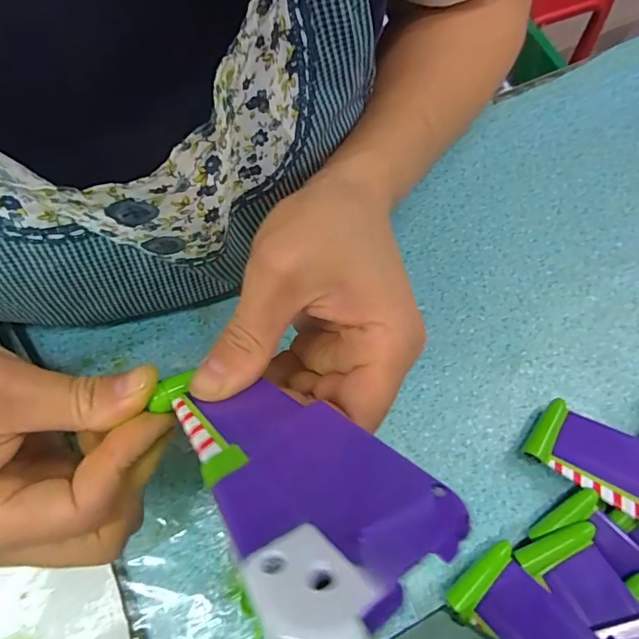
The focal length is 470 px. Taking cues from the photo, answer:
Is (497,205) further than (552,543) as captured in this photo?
Yes

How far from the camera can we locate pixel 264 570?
0.103m

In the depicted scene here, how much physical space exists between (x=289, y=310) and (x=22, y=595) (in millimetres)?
189

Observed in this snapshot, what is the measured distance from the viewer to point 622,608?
196mm

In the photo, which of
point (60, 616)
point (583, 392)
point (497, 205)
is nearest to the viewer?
point (60, 616)

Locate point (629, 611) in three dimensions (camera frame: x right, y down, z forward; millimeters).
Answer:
(129, 122, 195)

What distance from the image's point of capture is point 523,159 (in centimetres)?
33.7

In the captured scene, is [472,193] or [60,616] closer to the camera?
[60,616]

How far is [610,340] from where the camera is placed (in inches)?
11.06

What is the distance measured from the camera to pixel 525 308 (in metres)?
0.288

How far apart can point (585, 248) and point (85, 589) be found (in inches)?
13.43

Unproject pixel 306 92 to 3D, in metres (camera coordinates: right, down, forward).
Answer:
(-0.005, -0.092, 0.191)

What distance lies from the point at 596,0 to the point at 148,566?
1.254 m

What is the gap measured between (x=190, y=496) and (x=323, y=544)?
15.7 centimetres

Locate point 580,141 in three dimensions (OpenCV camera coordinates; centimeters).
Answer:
(19.1, -13.0, 34.3)

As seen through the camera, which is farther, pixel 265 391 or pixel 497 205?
pixel 497 205

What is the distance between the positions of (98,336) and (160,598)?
14.1 cm

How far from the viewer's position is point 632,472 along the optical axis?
0.728ft

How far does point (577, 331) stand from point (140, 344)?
10.19 inches

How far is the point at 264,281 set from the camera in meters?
0.164

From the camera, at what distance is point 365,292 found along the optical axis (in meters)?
0.171

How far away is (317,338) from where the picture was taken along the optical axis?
20.7cm

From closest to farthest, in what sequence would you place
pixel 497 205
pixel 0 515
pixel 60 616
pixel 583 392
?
pixel 0 515, pixel 60 616, pixel 583 392, pixel 497 205
